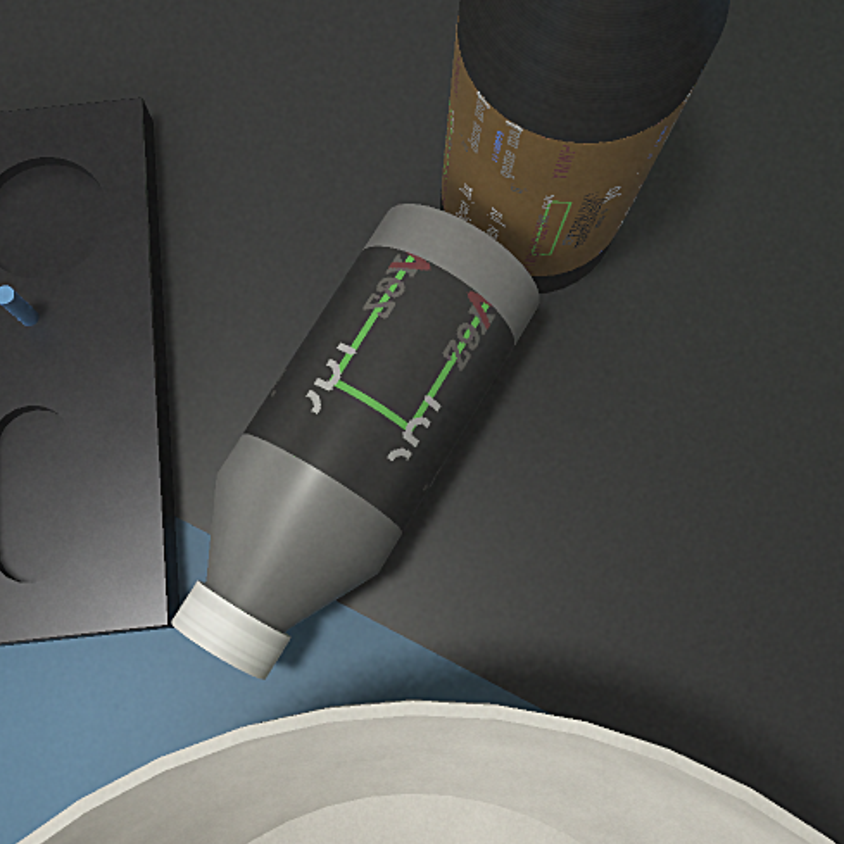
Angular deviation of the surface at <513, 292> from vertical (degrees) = 41
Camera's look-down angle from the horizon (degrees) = 76
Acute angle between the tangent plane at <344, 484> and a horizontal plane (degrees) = 20
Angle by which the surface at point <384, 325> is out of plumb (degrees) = 80
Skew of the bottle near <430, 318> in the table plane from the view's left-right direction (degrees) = 59
